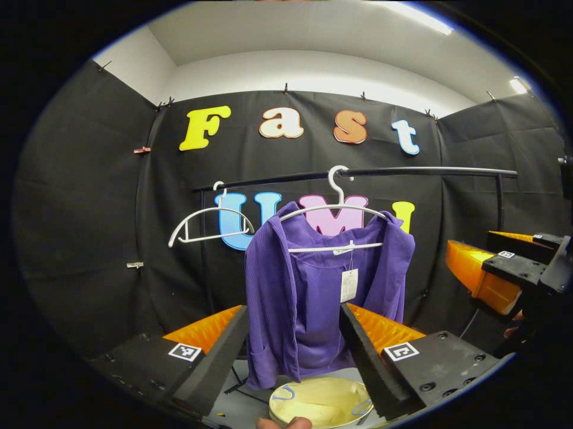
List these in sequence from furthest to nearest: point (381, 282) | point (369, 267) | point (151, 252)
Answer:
point (151, 252)
point (369, 267)
point (381, 282)

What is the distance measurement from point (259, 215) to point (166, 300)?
81.8 centimetres

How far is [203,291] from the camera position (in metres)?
0.889

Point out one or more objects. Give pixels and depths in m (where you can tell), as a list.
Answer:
- hamper (321, 402)
- white hanger (341, 205)
- rail (420, 171): 0.286 m

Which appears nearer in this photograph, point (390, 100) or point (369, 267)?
point (369, 267)

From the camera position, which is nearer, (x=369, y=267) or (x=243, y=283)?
(x=369, y=267)

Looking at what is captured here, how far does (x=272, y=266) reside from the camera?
33.4cm

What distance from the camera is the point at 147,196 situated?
2.811 feet

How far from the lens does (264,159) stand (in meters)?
0.904

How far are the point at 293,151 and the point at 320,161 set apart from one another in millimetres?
144

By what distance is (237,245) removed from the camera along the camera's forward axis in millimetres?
864

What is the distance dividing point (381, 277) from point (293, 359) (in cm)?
29.6

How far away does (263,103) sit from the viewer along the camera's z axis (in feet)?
3.007

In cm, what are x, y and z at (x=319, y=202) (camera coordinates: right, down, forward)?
(14.9, -6.1, 86.7)

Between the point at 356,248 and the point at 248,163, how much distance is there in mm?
705

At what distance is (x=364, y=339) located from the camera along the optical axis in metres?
0.080

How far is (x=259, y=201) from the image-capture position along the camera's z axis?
34.42 inches

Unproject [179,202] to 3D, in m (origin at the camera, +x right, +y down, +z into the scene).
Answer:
(-0.552, -0.073, 0.879)
